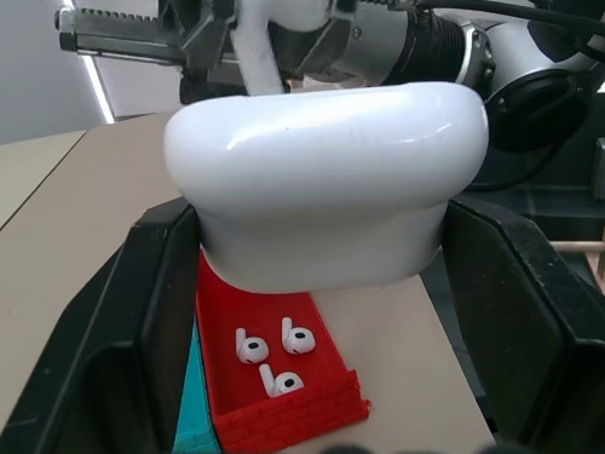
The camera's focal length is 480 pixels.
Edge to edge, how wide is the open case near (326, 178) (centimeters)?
about 4.9cm
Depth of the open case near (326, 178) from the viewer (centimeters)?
about 7.8cm
